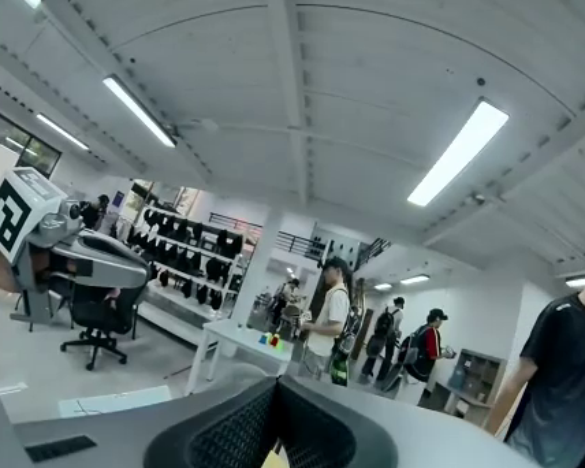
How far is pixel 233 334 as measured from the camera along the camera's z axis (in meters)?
1.572

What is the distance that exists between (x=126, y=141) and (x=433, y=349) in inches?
226.13

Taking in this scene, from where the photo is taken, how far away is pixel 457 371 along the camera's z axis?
2.137 m

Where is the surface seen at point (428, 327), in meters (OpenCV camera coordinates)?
(1.693, 1.085, 2.120)

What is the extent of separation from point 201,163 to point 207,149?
1.631ft

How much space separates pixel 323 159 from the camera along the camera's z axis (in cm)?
246.1

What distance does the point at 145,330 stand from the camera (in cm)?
234.4

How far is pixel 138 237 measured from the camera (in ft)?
9.435

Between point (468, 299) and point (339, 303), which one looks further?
point (468, 299)

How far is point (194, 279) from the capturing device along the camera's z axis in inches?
105.27

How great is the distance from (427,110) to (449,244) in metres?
2.386

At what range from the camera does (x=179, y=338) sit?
2.560 metres

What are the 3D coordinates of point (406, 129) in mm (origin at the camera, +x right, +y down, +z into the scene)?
(975, -932, 1639)

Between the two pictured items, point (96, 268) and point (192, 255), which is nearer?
point (96, 268)

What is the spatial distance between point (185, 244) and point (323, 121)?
241.6 cm

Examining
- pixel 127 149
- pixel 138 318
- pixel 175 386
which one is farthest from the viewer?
pixel 127 149

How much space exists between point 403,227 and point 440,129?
1.883 meters

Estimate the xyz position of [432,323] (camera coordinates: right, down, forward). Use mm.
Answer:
(1770, 1049, 2152)

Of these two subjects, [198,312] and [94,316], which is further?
[198,312]

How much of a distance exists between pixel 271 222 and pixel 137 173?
11.126 ft

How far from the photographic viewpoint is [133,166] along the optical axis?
3.755m

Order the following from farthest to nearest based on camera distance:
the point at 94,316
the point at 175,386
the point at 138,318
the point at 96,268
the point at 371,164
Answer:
the point at 138,318 → the point at 371,164 → the point at 175,386 → the point at 94,316 → the point at 96,268

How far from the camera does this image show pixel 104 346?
1409 mm
